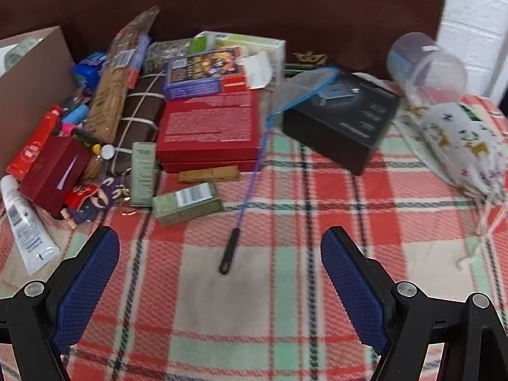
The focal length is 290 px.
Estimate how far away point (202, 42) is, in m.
0.35
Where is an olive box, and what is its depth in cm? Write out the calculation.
Location: (188, 201)
Edge pixels: (153, 214), (218, 195)
Apparent span = √((218 - 153)² + (214 - 195)²) = 68 px
Actual span ≈ 6.1 cm
Distance from the camera = focal length · actual span / apparent span = 290 · 6.1 / 68 = 26.0 cm
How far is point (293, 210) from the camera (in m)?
0.26
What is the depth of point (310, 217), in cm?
25.1
